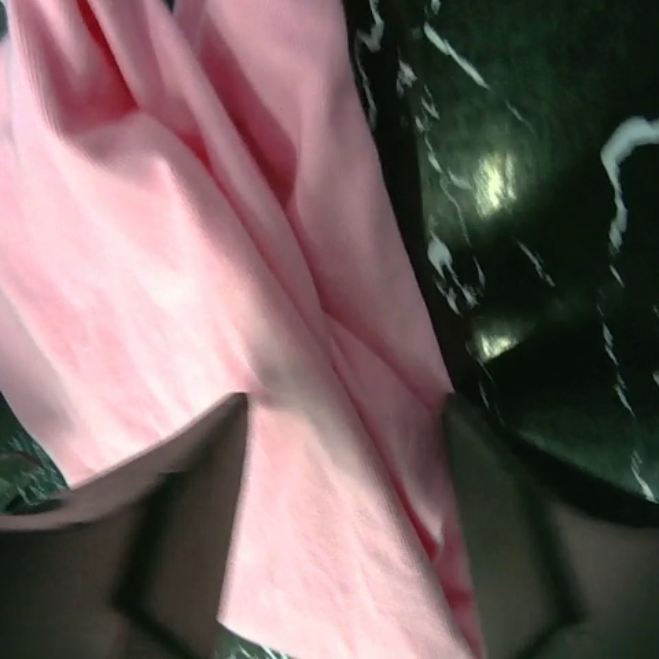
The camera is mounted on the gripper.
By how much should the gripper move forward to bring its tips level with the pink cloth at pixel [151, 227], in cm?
2.3 cm.

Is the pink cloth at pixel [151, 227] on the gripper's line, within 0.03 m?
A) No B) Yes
A) No

